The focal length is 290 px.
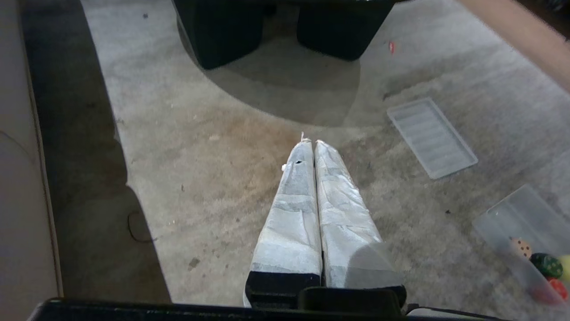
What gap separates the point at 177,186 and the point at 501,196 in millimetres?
923

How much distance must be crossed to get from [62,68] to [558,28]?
203.2 cm

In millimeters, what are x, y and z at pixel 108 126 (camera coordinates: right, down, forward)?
(-497, -113, 816)

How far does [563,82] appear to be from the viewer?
114.0cm

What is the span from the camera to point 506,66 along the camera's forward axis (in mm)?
1144

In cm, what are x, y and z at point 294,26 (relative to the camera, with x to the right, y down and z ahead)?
(4.2, -54.2, 111.4)

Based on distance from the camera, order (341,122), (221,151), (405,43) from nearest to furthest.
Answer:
(221,151)
(341,122)
(405,43)

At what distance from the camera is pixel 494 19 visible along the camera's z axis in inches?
51.41

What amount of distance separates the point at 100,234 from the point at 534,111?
142.9 centimetres

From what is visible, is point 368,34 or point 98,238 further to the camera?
point 368,34

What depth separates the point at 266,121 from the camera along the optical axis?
0.883 m

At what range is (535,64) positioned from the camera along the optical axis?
1172 millimetres

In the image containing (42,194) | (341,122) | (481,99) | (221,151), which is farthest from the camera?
(481,99)

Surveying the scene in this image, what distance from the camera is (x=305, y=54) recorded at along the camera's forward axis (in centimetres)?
104.6

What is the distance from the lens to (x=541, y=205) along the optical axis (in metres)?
0.759

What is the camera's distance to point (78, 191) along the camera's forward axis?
71.8 centimetres

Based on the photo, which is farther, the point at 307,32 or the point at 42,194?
the point at 307,32

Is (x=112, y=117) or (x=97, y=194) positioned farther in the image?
(x=112, y=117)

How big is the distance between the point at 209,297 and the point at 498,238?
0.765 metres

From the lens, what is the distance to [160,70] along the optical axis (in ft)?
3.076

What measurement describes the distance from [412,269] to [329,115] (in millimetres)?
498

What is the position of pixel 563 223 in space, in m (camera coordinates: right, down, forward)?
(0.717, 0.147, 0.735)

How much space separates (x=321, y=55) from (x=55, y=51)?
0.885 meters
